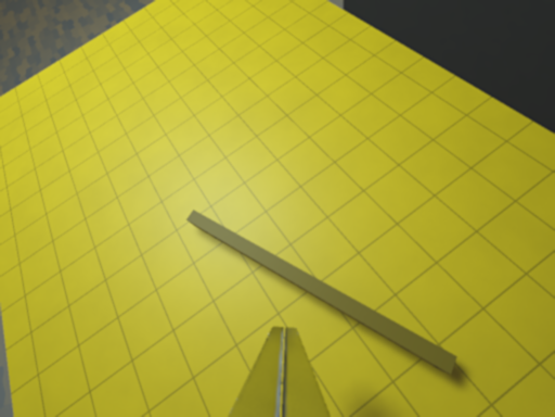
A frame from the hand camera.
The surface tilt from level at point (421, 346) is 1 deg.
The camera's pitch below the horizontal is 63 deg.
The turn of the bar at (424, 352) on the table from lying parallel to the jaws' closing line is 28 deg.
